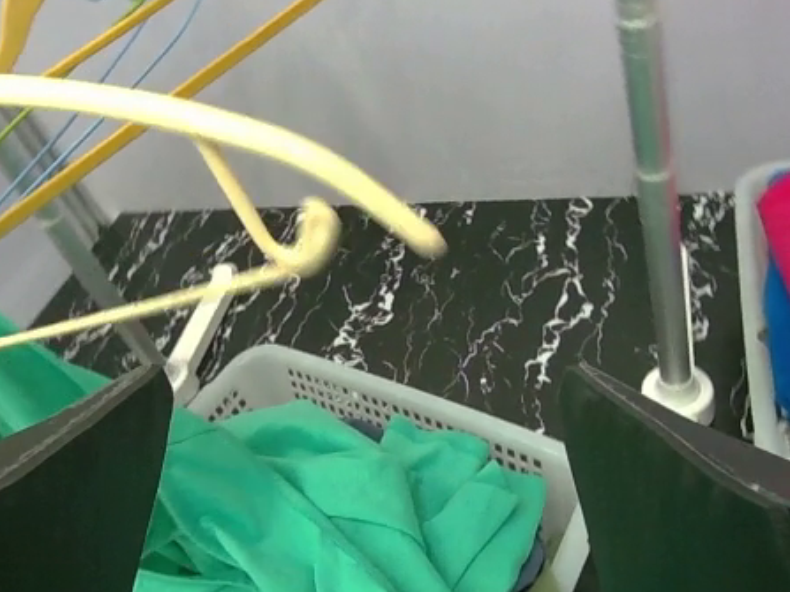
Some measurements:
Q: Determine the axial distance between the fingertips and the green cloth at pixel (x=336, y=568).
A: 4.8 cm
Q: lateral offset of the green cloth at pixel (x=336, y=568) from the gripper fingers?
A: left by 1.4 cm
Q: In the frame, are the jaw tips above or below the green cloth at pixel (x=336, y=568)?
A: above
